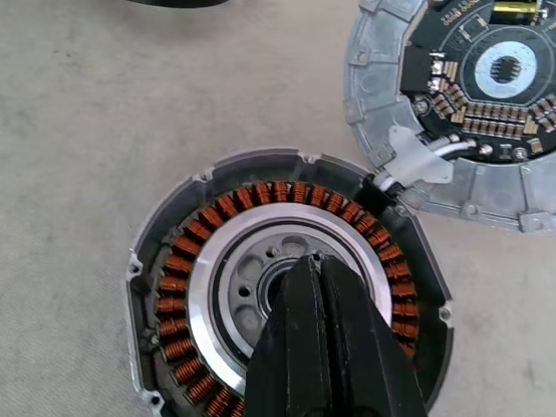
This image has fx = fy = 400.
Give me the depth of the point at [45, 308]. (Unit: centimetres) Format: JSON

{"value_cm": 12.4}

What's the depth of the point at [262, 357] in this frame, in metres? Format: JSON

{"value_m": 0.069}

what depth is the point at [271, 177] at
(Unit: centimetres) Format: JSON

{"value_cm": 13.5}

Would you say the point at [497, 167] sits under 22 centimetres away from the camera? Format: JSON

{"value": true}

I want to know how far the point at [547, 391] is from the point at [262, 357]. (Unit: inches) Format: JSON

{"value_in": 5.0}

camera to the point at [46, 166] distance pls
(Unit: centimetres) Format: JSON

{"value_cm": 14.5}

